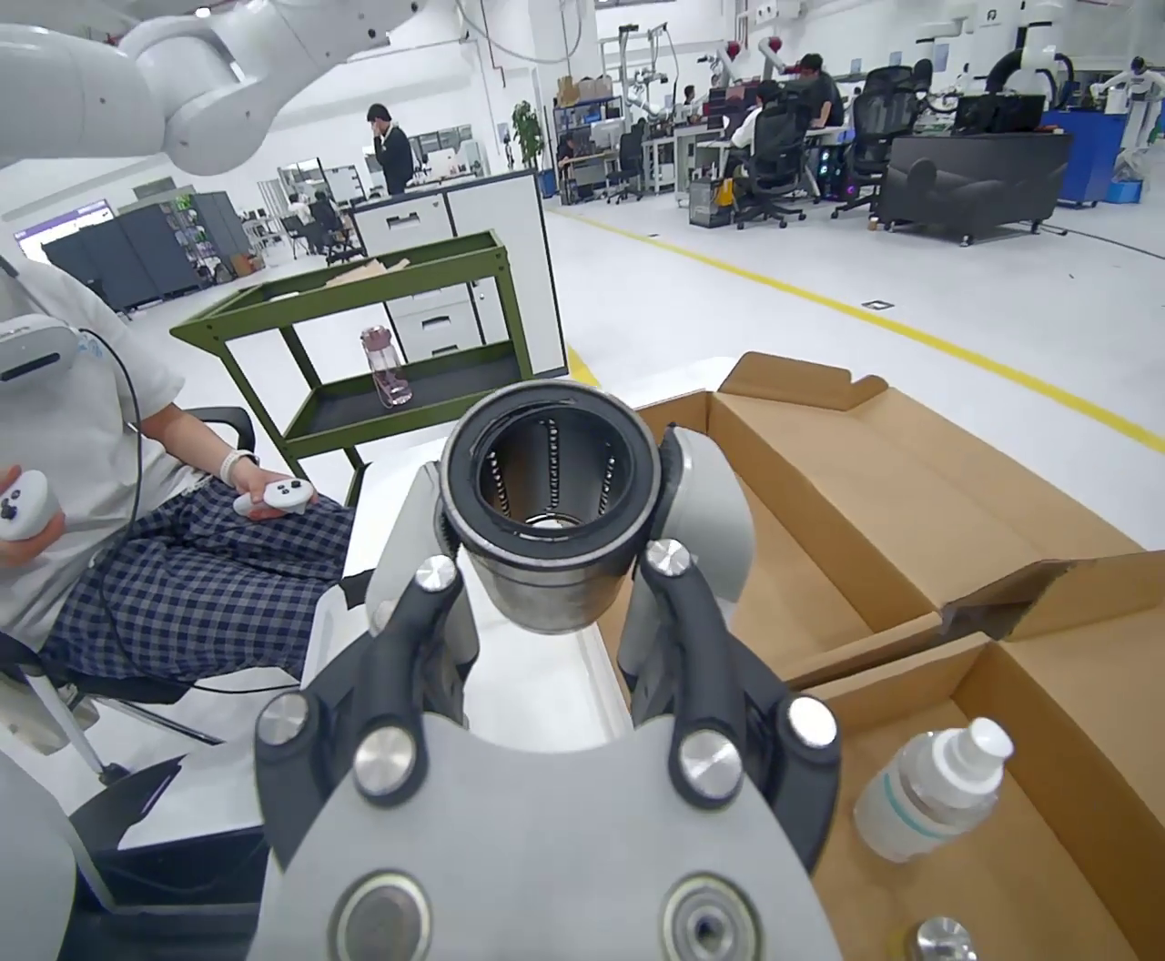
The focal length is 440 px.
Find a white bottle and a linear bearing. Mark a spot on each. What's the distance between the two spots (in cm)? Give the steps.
White bottle: at (929, 787), depth ≈ 16.3 cm
Linear bearing: at (537, 584), depth ≈ 10.1 cm
Gap across the image ≈ 19.0 cm
Depth gap = 16.3 − 10.1 = 6.2 cm
Distance = √(gap across the image² + depth gap²) = √(19.0² + 6.2²) = 20.0 cm
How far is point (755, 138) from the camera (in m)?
3.519
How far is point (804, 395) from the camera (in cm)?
51.8
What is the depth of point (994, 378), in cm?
152.5
